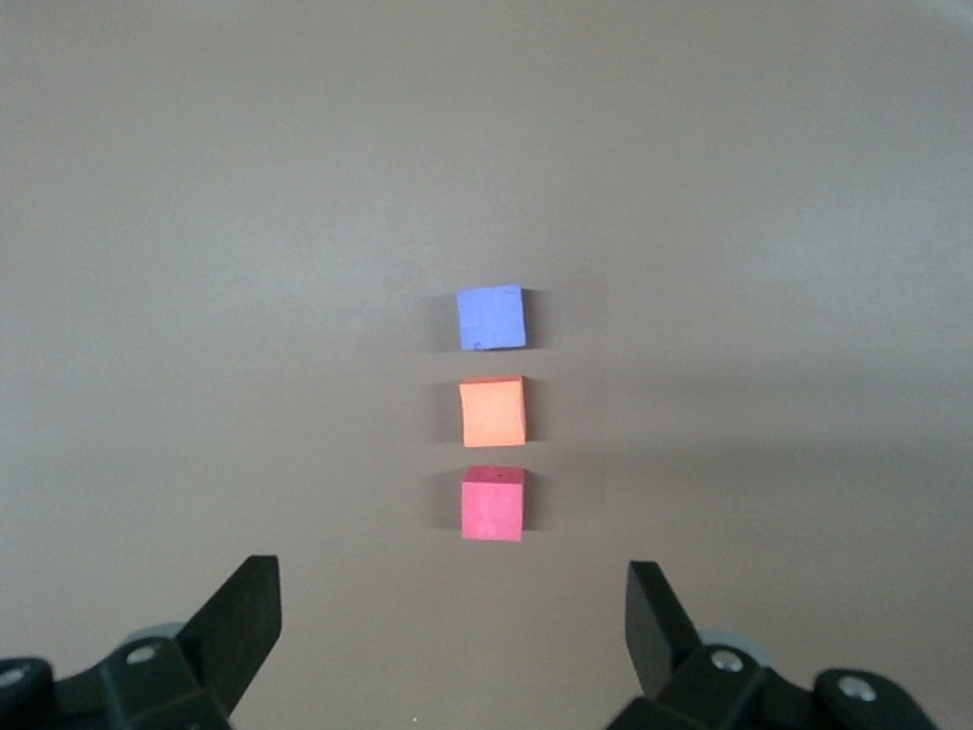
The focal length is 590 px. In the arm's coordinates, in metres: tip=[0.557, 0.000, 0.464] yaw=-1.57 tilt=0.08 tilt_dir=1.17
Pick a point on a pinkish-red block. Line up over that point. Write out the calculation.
Pinkish-red block: pixel (491, 487)
Where the gripper would land: (514, 411)
Error right in the picture ≈ -0.024 m
Error up in the picture ≈ -0.075 m
Picture right, in the arm's axes = (cos(yaw), sin(yaw)) = (cos(-1.57), sin(-1.57)) = (0.001, -1.000)
Picture up, in the arm's axes = (-sin(yaw), cos(yaw)) = (1.000, 0.001)
Move = error right × picture right + error up × picture up = -0.024 × (0.001, -1.000) + (-0.075) × (1.000, 0.001) = (-0.075, 0.024) m
Target = tip + move = (0.557, 0.000) + (-0.075, 0.024) = (0.482, 0.024) m
Distance to move = √((-0.075)² + 0.024²) = 0.079 m
Lined up before moving (within 0.02 m)? 0.079 ≥ 0.02, so no
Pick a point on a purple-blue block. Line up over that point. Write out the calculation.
Purple-blue block: pixel (491, 312)
Where the gripper would land: (514, 411)
Error right in the picture ≈ -0.020 m
Error up in the picture ≈ 0.096 m
Picture right, in the arm's axes = (cos(yaw), sin(yaw)) = (cos(-1.57), sin(-1.57)) = (0.001, -1.000)
Picture up, in the arm's axes = (-sin(yaw), cos(yaw)) = (1.000, 0.001)
Move = error right × picture right + error up × picture up = -0.020 × (0.001, -1.000) + 0.096 × (1.000, 0.001) = (0.096, 0.020) m
Target = tip + move = (0.557, 0.000) + (0.096, 0.020) = (0.653, 0.020) m
Distance to move = √(0.096² + 0.020²) = 0.098 m
Lined up before moving (within 0.02 m)? 0.098 ≥ 0.02, so no
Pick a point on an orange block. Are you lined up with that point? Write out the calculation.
Orange block: pixel (494, 418)
Where the gripper would land: (514, 411)
Error right in the picture ≈ -0.019 m
Error up in the picture ≈ -0.007 m
Picture right, in the arm's axes = (cos(yaw), sin(yaw)) = (cos(-1.57), sin(-1.57)) = (0.001, -1.000)
Picture up, in the arm's axes = (-sin(yaw), cos(yaw)) = (1.000, 0.001)
Move = error right × picture right + error up × picture up = -0.019 × (0.001, -1.000) + (-0.007) × (1.000, 0.001) = (-0.007, 0.019) m
Target = tip + move = (0.557, 0.000) + (-0.007, 0.019) = (0.550, 0.019) m
Distance to move = √((-0.007)² + 0.019²) = 0.02025 m
Lined up (within 0.02 m)? 0.02025 ≥ 0.02, so no
